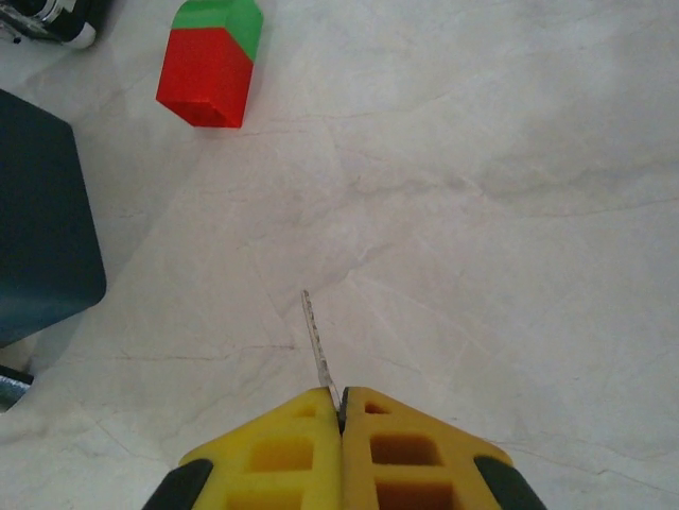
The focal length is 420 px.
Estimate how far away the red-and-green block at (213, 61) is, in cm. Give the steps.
Actual size ≈ 4.3 cm
Edge pixels: (166, 51), (251, 69)
Size in pixels = √((251 − 166)² + (69 − 51)²) = 87 px
Distance = focal length × actual size / size in pixels = 420 × 4.3 / 87 = 20.8 cm
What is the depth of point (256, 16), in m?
0.225
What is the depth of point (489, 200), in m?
0.186
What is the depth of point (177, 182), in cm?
23.3
